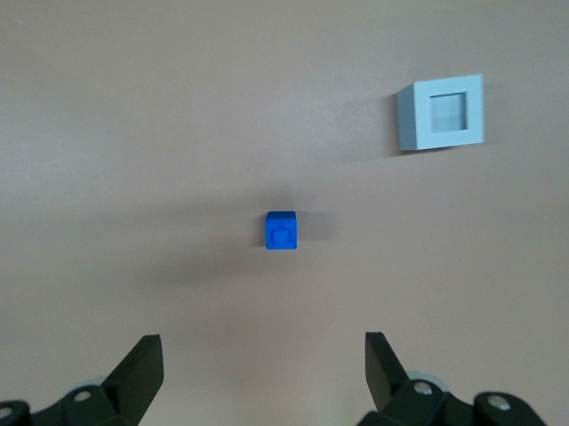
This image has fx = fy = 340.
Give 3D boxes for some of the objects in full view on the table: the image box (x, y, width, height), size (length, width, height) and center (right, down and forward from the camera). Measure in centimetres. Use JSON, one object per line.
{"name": "blue block", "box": [397, 75, 87, 76], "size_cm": [10.0, 9.1, 8.0], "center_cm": [22.1, -14.3, 50.0]}
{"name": "blue block", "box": [265, 211, 33, 38], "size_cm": [4.6, 4.6, 7.6], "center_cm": [-0.4, 2.4, 53.2]}

